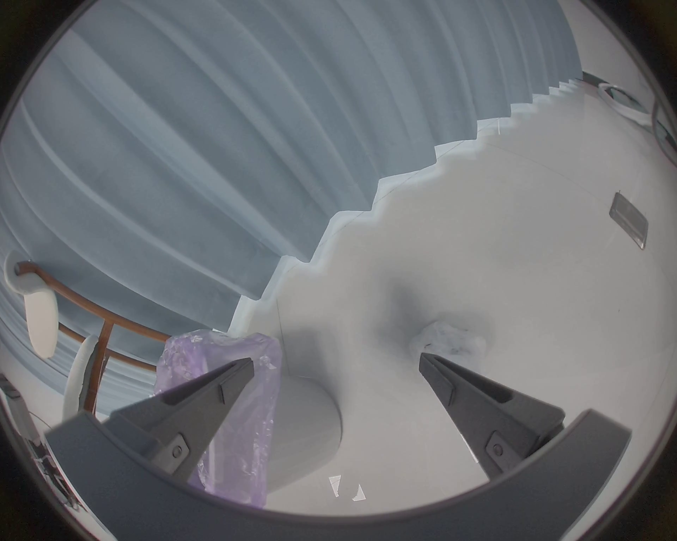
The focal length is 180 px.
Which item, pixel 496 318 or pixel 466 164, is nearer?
pixel 496 318

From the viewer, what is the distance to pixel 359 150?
39.5cm

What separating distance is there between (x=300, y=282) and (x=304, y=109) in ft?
1.346

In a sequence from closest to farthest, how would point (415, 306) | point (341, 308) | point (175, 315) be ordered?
point (415, 306)
point (341, 308)
point (175, 315)

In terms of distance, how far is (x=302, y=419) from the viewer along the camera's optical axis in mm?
211

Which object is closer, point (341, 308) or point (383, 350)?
point (383, 350)

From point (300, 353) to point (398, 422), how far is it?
0.799 ft

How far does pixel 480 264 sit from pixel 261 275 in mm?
529

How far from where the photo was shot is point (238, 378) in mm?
78

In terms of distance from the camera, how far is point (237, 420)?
0.371ft

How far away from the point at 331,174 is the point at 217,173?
9.63 inches

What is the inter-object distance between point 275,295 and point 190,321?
0.346 metres

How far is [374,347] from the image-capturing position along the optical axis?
1.016 ft

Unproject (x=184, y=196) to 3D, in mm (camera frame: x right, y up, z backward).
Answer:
(-352, 169, -324)

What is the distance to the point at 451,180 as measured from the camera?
39.9 centimetres

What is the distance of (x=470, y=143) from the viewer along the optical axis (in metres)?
0.418

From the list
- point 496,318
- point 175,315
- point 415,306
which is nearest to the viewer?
point 496,318

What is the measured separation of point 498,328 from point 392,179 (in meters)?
0.462

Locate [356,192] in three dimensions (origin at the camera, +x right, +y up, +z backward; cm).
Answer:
(4.5, 18.7, -41.4)

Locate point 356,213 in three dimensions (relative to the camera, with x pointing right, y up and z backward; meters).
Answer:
(0.056, 0.169, -0.528)

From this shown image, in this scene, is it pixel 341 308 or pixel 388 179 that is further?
pixel 388 179

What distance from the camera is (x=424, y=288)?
1.040 ft

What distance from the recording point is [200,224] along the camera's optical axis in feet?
1.199
